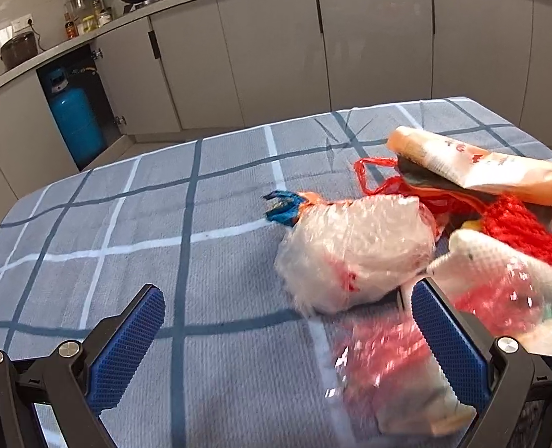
Prompt: the spot at pixel (439, 197) or the spot at pixel (244, 12) nearer to camera
Response: The spot at pixel (439, 197).

Prompt: Estimate the camera's range to the spot at pixel (265, 159). Round it.
Response: 15 in.

Prompt: camera to the spot at pixel (403, 422) distance pls
Round it.
Response: 5 in.

